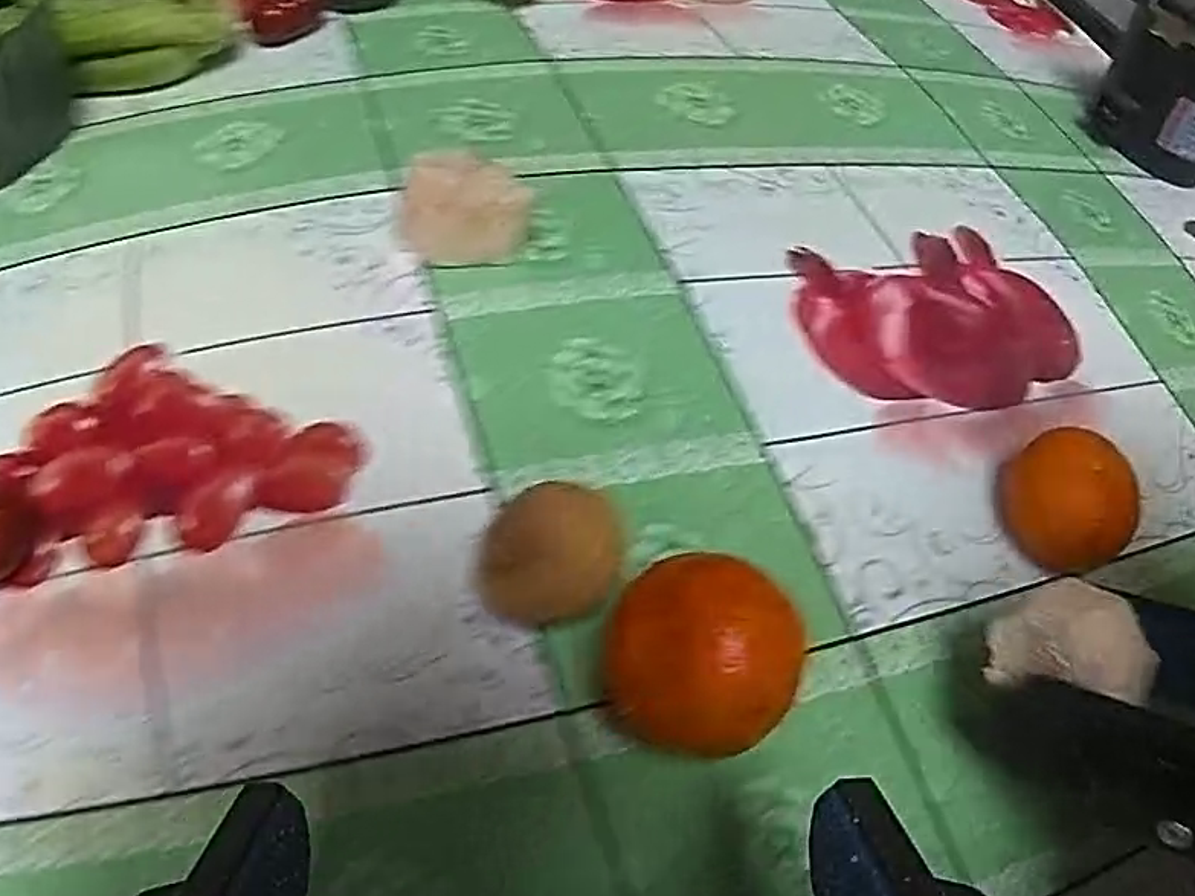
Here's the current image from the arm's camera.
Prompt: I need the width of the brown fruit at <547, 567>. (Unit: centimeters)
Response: 2.4 cm

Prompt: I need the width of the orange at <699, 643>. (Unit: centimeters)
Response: 3.1 cm

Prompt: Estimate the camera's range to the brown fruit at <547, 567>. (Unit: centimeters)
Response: 15.7 cm

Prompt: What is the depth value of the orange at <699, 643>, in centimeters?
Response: 13.6 cm

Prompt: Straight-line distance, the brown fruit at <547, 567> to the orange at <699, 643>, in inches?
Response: 1.3 in

